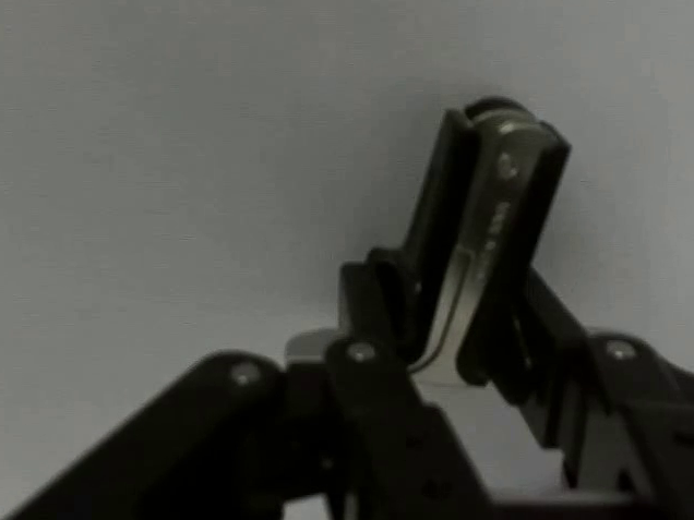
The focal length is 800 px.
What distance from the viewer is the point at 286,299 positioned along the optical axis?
0.18 meters

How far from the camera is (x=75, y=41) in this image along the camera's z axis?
4.95 inches

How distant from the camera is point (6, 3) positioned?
0.390 ft

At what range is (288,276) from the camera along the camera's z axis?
17.2cm

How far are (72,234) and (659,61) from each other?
0.12 metres

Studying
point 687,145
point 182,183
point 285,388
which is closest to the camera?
point 285,388

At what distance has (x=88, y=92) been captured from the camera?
0.13 meters

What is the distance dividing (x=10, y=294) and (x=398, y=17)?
9.4 centimetres

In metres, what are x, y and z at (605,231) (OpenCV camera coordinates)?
(0.058, -0.007, 0.186)

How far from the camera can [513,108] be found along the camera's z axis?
0.15m

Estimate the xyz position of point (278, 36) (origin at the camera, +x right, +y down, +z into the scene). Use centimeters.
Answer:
(-1.2, -3.8, 13.4)

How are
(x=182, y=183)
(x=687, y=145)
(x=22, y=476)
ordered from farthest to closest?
(x=22, y=476) > (x=687, y=145) > (x=182, y=183)

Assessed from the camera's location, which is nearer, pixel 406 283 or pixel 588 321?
pixel 406 283

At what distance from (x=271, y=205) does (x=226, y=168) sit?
0.043ft

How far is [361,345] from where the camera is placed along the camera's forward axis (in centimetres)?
12.9

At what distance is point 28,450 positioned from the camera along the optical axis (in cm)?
19.1

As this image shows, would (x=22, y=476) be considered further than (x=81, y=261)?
Yes

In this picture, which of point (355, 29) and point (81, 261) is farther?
point (81, 261)

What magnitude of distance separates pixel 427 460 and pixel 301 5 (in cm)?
7.6

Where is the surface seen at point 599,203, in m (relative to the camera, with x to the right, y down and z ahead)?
(0.055, -0.013, 0.179)

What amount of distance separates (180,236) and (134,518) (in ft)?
0.25

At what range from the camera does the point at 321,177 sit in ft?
0.51

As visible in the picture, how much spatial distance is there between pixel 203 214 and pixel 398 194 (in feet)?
0.13
